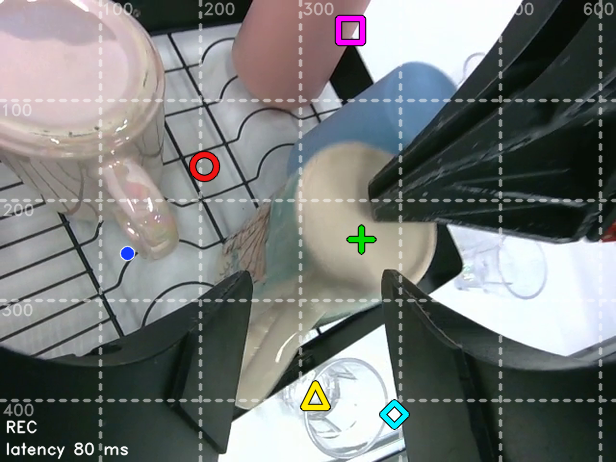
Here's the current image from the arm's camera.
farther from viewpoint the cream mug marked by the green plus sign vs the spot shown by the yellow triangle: The spot shown by the yellow triangle
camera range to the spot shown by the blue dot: 263 mm
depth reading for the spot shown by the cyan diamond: 339 mm
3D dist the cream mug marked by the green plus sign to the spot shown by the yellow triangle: 194 mm
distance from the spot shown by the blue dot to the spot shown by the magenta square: 223 mm
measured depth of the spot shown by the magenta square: 265 mm
